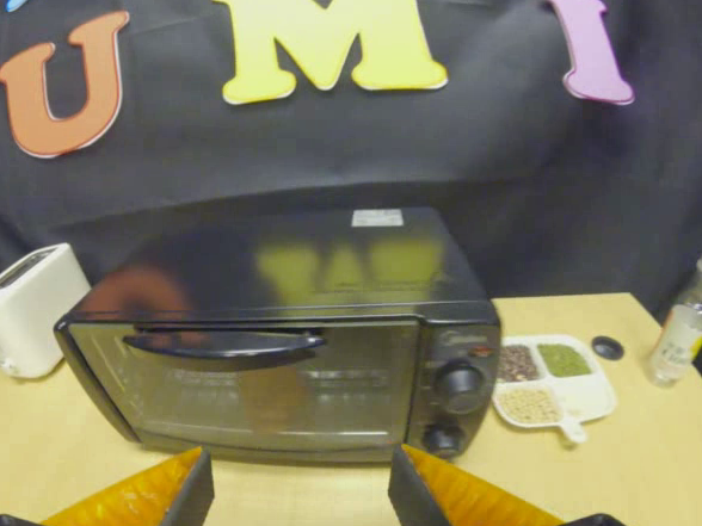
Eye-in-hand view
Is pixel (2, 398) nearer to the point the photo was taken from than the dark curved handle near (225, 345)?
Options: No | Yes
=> No
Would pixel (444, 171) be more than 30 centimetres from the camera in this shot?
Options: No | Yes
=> Yes
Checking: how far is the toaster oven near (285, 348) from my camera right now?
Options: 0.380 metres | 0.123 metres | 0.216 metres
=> 0.216 metres
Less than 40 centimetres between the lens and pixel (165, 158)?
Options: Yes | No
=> No
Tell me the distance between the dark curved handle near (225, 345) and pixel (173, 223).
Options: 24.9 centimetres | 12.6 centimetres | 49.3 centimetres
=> 49.3 centimetres
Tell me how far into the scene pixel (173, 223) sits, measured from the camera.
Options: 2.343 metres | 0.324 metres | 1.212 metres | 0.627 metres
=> 0.627 metres
